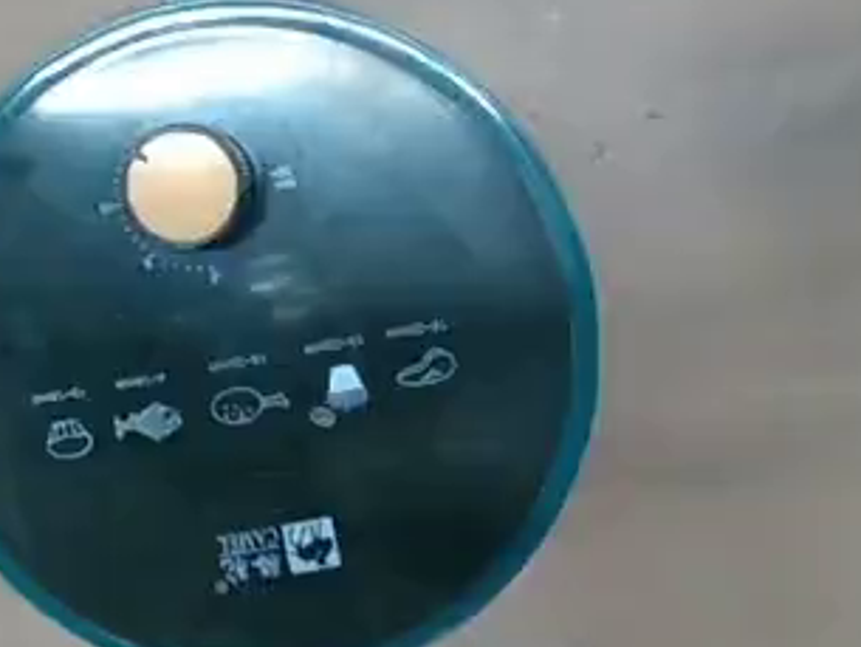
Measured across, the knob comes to 3.3 cm.
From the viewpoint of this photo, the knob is 29.8 cm away.
